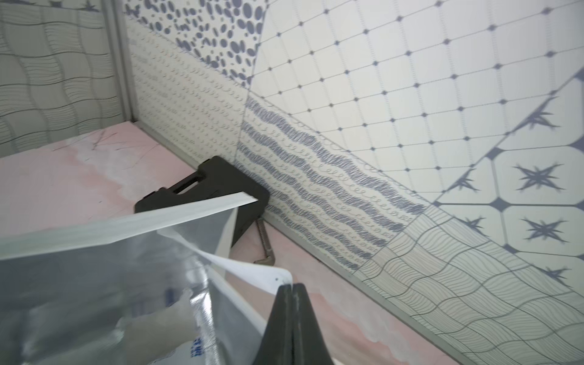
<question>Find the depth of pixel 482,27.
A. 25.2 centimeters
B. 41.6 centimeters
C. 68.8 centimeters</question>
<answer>A</answer>
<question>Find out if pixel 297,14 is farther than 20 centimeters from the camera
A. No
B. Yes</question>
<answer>B</answer>
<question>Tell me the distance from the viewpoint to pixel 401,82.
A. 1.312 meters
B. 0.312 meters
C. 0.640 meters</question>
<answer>B</answer>
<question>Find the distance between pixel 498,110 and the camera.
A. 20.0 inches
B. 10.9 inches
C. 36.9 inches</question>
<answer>B</answer>
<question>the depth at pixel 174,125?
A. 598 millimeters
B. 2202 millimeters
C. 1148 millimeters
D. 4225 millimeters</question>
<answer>A</answer>
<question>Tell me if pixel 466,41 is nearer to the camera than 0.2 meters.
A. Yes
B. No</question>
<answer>B</answer>
